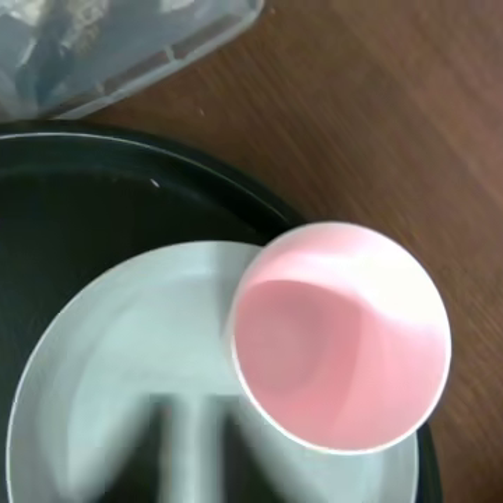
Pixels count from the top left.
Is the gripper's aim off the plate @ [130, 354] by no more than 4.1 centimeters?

nope

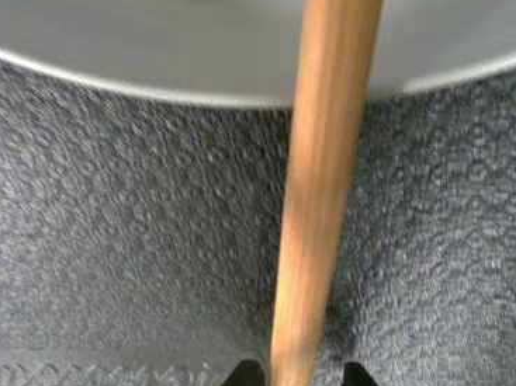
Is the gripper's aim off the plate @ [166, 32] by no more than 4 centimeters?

nope

